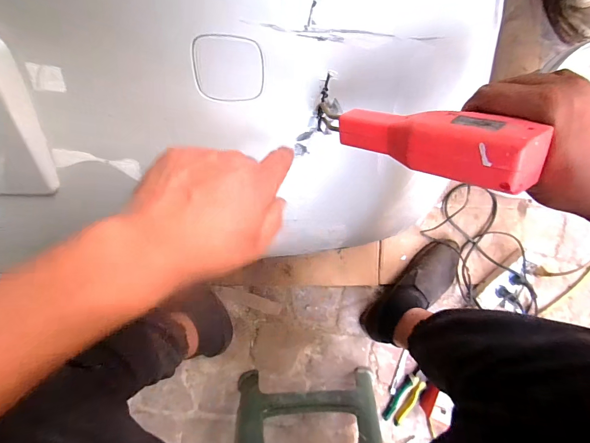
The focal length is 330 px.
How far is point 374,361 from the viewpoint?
77.0 cm

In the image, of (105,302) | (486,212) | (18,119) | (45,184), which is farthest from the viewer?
(486,212)

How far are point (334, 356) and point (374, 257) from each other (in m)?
0.251

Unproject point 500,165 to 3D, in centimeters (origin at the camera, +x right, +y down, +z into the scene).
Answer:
(14.0, -3.8, 21.4)

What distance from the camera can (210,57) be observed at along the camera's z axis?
314 mm

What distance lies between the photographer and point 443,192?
71.4 cm

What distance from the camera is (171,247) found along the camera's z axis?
22.2 centimetres

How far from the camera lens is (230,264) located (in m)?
0.251

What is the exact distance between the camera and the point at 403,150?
268mm

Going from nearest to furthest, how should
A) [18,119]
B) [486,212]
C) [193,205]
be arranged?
[193,205], [18,119], [486,212]

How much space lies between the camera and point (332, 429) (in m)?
0.790

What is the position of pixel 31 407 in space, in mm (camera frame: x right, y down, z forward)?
(-190, 136, 263)

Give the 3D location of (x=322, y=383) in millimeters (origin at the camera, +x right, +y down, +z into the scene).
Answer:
(69, 379, 778)

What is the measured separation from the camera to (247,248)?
261 millimetres

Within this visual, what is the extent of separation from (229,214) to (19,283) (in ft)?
0.383

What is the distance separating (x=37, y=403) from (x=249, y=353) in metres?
0.545

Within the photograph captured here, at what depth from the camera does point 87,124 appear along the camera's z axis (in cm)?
34.0

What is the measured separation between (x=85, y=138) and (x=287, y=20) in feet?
0.732

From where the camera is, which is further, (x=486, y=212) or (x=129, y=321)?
(x=486, y=212)

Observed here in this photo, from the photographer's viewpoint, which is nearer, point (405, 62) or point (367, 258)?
point (405, 62)

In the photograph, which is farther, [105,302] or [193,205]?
[193,205]

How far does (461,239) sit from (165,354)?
0.631m

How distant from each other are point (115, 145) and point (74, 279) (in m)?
0.200
